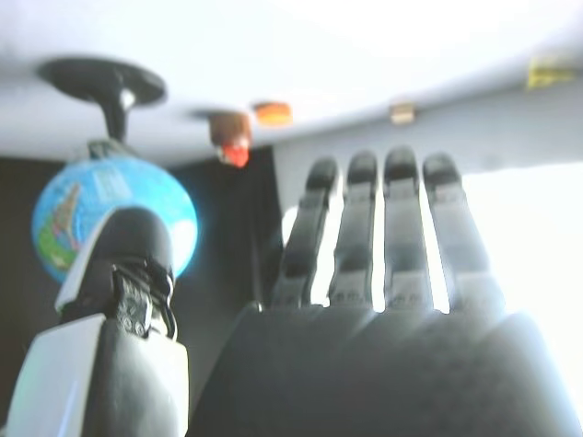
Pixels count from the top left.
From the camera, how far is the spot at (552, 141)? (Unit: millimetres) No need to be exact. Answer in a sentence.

The spot at (552, 141) sits about 353 millimeters away.

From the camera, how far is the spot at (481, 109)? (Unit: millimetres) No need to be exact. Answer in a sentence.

The spot at (481, 109) sits about 398 millimeters away.

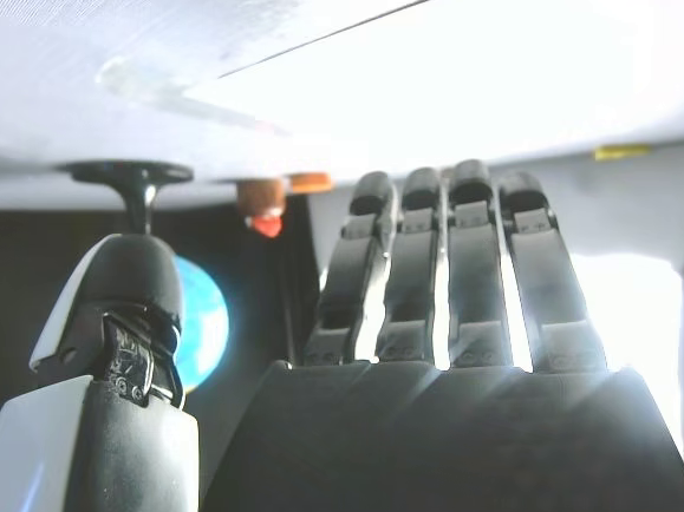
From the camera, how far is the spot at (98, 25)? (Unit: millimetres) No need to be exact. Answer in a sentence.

The spot at (98, 25) sits about 131 millimeters away.

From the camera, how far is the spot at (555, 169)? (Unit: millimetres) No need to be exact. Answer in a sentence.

The spot at (555, 169) sits about 446 millimeters away.

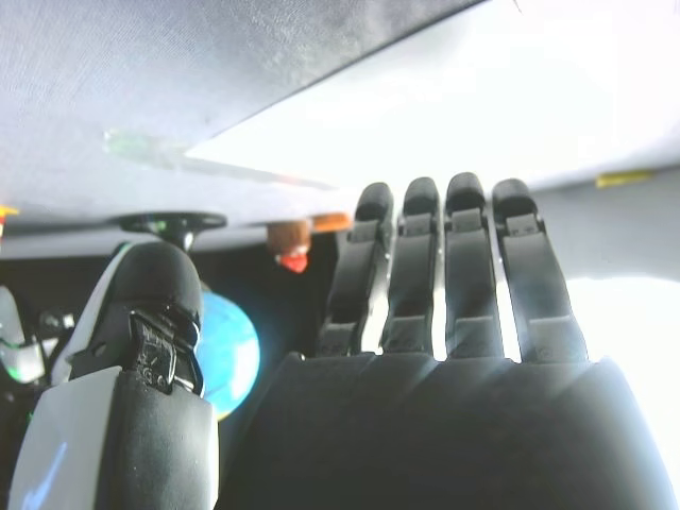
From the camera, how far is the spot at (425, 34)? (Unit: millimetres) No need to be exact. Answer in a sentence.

The spot at (425, 34) sits about 112 millimeters away.

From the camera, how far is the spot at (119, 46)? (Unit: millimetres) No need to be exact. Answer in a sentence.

The spot at (119, 46) sits about 100 millimeters away.

